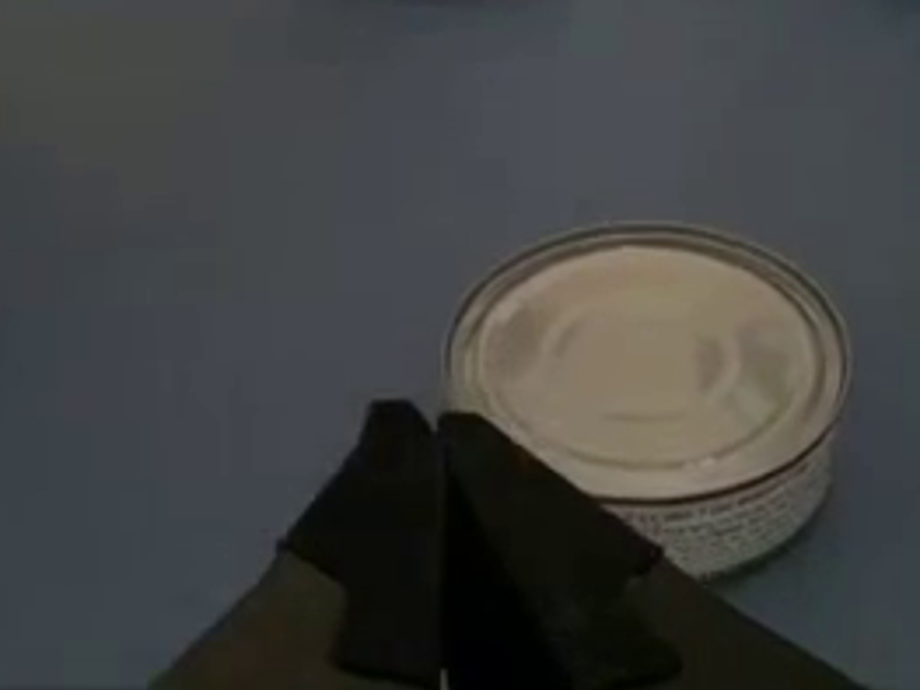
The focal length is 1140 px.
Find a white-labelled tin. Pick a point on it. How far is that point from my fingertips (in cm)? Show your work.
Where the fingertips would meet: pixel (455, 471), depth ≈ 11.0 cm
White-labelled tin: pixel (655, 390), depth ≈ 23.7 cm
Ahead = object depth - fingertip depth = 23.7 - 11.0 = 12.7 cm
Right of the fingertips ≈ 5.4 cm
Down from the fingertips ≈ 0.5 cm
Distance = √(ahead² + right² + down²) = √(12.7² + 5.4² + 0.5²) = 13.8 cm
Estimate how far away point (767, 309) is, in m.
0.245
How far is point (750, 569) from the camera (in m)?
0.236
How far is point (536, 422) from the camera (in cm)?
23.5
